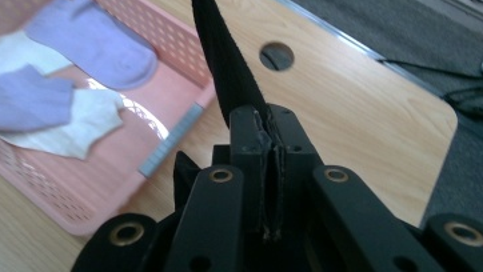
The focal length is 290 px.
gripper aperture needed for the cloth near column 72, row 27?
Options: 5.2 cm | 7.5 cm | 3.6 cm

7.5 cm

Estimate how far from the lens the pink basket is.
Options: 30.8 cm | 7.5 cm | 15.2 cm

30.8 cm

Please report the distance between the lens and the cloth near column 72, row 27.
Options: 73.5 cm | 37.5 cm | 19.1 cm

37.5 cm

